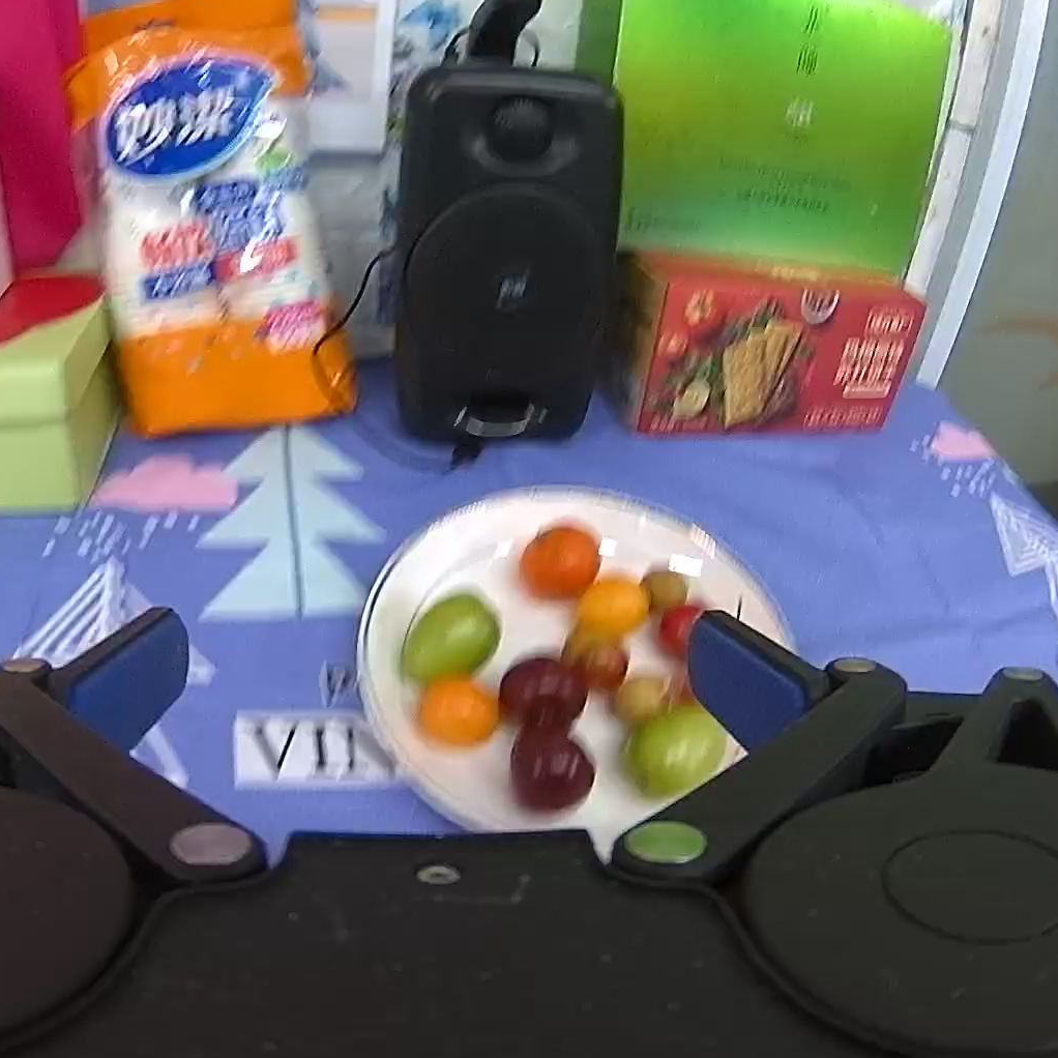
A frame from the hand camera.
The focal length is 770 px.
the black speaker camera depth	387 mm
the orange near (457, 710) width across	32 mm
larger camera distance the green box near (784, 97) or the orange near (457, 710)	the green box
